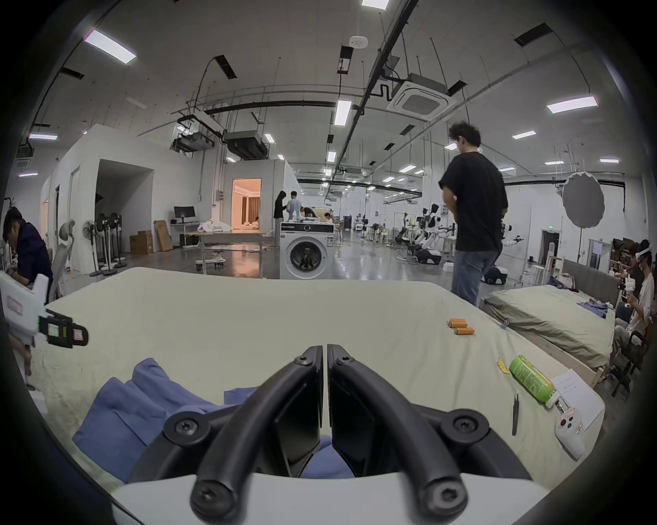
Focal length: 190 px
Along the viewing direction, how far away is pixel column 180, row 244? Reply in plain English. The camera sees pixel column 180, row 244 at a depth of 196.4 in.
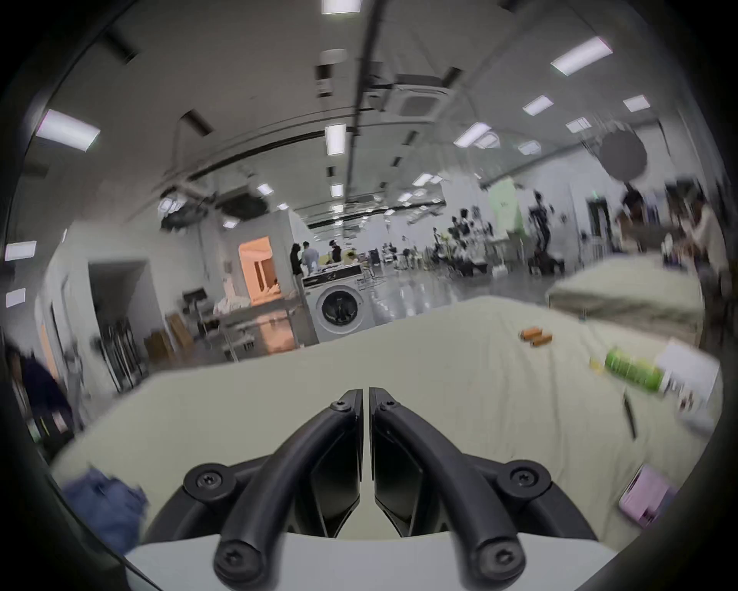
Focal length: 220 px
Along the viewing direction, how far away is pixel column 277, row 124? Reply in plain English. The camera sees pixel column 277, row 124 at a depth of 156.0 in.
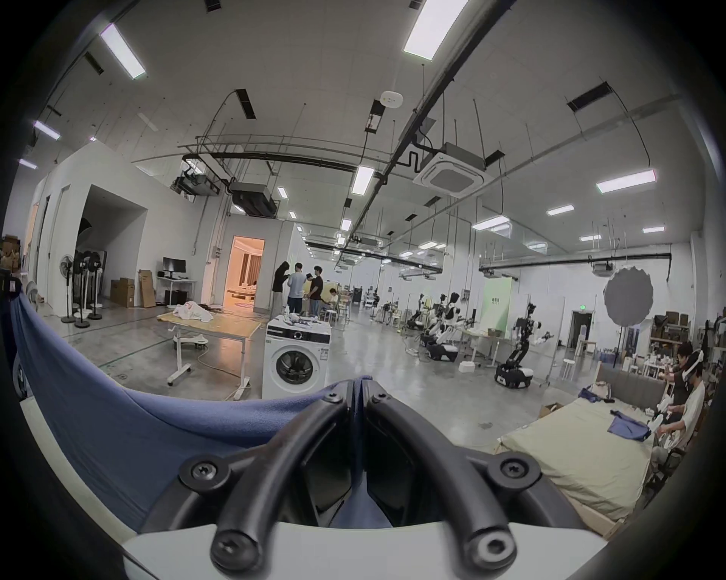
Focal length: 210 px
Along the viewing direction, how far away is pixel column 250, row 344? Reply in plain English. The camera sees pixel column 250, row 344 at a depth of 138.4 in.
